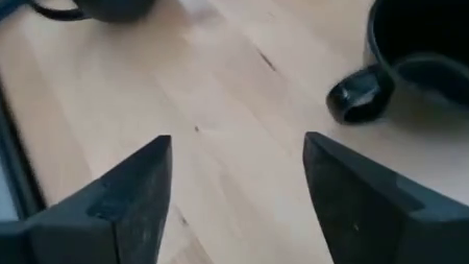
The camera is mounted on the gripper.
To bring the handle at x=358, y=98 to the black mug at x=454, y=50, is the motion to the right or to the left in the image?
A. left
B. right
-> B
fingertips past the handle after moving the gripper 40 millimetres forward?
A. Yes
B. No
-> B
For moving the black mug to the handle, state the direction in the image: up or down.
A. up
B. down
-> B
